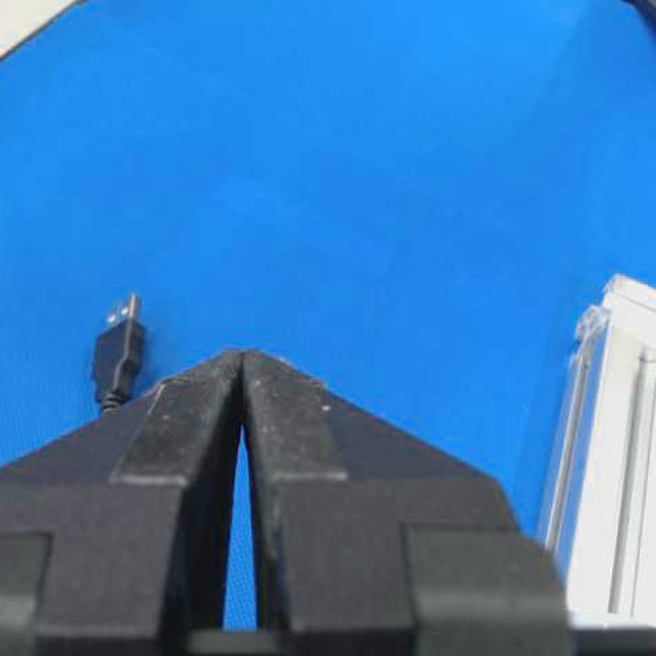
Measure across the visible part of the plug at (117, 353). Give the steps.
Physical span: about 1.7 cm
Edges: (94, 350), (144, 357)
Apparent span = sqrt((144 - 94)^2 + (357 - 350)^2) = 50 px
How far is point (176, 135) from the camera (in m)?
0.370
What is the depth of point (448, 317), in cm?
32.9
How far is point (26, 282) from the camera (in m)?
0.302
